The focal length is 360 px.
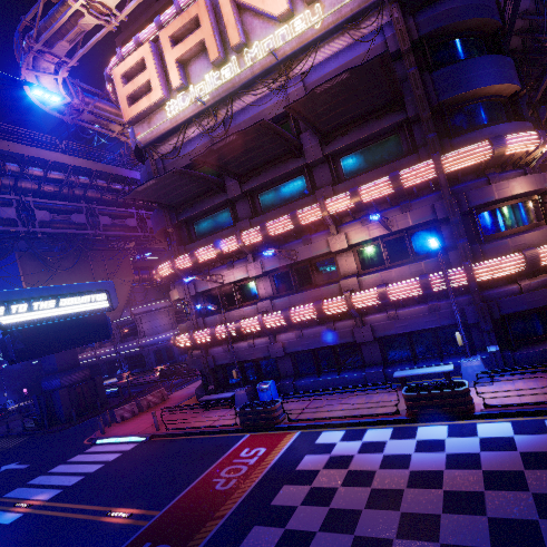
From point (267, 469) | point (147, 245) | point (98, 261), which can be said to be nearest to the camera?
point (267, 469)

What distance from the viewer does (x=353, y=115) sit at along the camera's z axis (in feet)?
54.2

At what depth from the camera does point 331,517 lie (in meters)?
8.83

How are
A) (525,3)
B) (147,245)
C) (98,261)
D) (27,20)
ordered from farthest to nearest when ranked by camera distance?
(147,245), (98,261), (27,20), (525,3)

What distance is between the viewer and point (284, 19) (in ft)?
56.4

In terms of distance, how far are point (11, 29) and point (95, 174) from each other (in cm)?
6009

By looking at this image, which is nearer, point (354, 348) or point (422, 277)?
point (422, 277)

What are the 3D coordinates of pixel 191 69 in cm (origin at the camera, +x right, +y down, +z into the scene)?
(-459, -1129, 2006)

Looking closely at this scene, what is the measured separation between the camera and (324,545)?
7.92 m

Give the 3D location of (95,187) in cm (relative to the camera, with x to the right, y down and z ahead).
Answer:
(-1392, -666, 2777)

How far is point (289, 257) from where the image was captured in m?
18.4

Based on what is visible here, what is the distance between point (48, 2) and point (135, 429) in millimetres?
80954

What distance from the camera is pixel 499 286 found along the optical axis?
15.3 metres

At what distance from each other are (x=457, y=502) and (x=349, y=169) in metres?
14.6

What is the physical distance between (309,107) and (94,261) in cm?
2168

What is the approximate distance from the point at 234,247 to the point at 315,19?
11470mm

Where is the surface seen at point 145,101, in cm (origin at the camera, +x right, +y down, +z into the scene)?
(-746, -994, 2089)

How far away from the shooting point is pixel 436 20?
51.2ft

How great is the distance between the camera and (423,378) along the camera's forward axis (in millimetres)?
16532

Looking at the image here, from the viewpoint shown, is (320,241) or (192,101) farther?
(192,101)

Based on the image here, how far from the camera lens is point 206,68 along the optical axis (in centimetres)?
1958

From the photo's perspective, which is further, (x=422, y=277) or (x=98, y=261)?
(x=98, y=261)

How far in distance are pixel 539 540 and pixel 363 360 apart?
11651 mm
